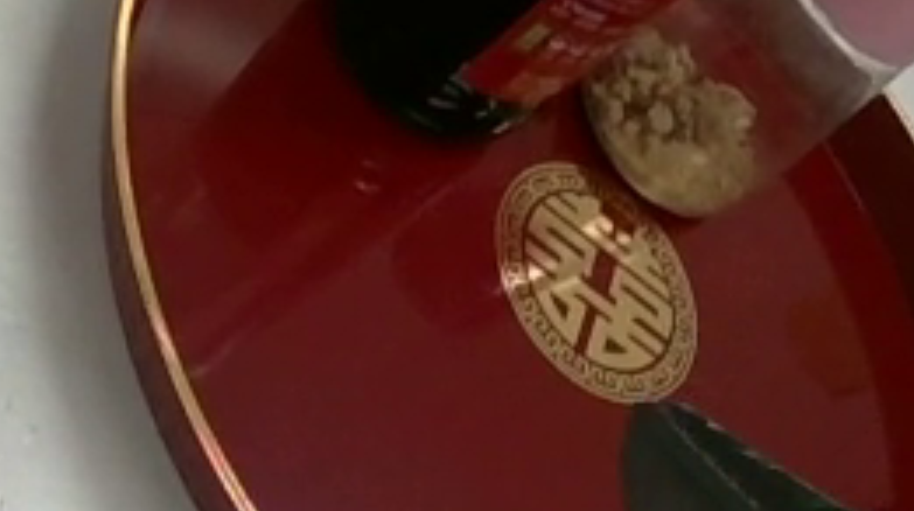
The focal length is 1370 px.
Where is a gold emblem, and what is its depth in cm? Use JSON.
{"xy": [593, 271], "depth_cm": 36.4}
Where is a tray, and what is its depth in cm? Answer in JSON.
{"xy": [390, 400], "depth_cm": 30.8}
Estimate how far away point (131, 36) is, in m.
0.308
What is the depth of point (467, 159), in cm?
35.6
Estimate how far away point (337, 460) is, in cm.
29.3
